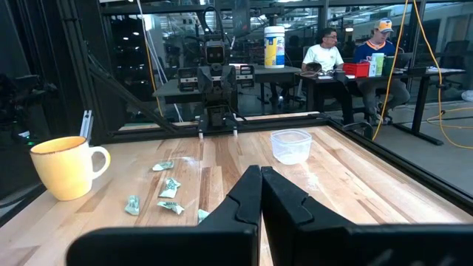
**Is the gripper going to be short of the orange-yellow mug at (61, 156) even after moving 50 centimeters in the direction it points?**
No

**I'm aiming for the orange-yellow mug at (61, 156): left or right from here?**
Left

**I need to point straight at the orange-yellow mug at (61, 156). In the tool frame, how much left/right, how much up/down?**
Left by 32.4 centimeters; down by 12.7 centimeters

